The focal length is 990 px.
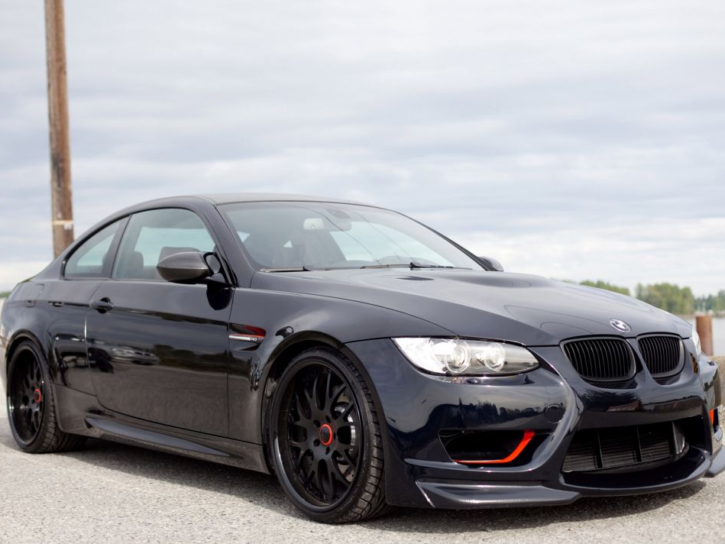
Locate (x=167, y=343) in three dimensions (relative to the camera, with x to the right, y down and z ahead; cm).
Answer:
(-103, 38, 523)

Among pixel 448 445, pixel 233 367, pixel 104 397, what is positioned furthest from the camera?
pixel 104 397

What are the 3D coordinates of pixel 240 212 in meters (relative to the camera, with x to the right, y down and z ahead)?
(-0.68, -0.33, 5.53)

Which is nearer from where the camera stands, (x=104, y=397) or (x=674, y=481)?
(x=674, y=481)

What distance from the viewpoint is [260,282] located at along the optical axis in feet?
16.0

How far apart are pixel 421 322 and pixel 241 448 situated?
1266 mm

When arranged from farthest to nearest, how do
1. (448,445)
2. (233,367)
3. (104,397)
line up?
(104,397) → (233,367) → (448,445)

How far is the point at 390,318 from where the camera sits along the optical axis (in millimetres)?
4175

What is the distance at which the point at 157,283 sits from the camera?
557cm

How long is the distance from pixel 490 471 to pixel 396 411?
1.48 ft

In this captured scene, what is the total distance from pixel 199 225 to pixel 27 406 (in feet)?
7.23

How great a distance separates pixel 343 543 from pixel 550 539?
836 mm

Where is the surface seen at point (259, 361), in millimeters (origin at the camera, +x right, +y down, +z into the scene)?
(-483, 420, 4628)

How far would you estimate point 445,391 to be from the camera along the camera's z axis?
3.93 metres

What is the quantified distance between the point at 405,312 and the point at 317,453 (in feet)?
2.53

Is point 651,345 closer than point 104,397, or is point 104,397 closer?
point 651,345

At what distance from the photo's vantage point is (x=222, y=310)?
4958 millimetres

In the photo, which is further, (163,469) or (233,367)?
(163,469)

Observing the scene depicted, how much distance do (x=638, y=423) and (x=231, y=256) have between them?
87.4 inches

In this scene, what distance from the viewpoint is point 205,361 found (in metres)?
4.97

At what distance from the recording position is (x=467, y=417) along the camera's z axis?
3918 millimetres

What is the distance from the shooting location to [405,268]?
5.38m

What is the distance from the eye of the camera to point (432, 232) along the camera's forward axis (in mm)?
6368
